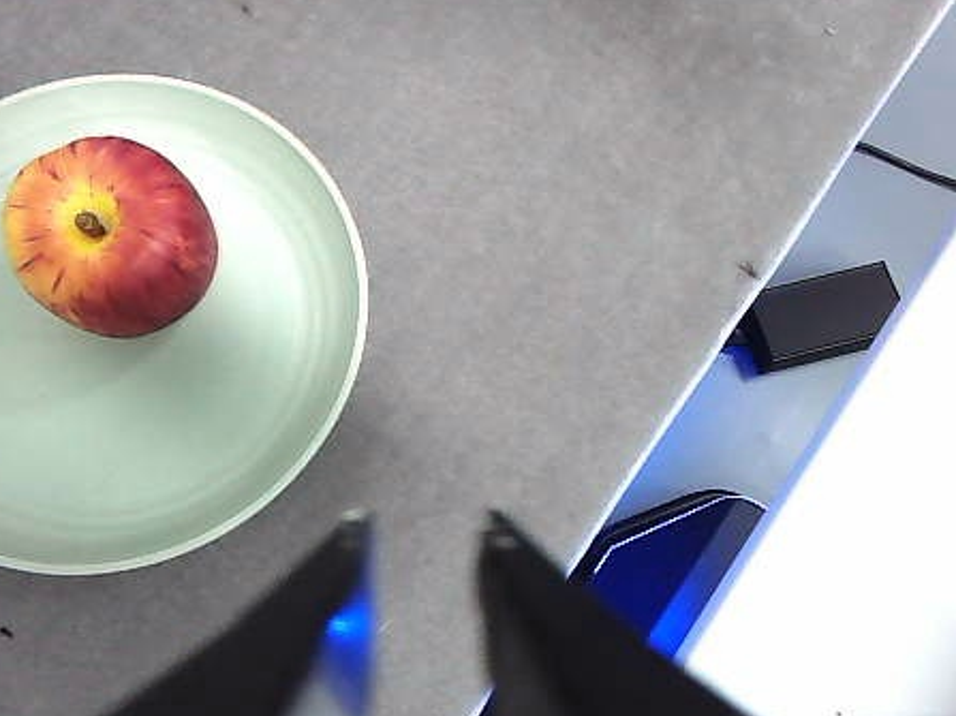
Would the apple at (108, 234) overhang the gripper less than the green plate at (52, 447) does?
yes
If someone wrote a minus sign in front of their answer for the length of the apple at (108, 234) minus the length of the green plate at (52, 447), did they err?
no
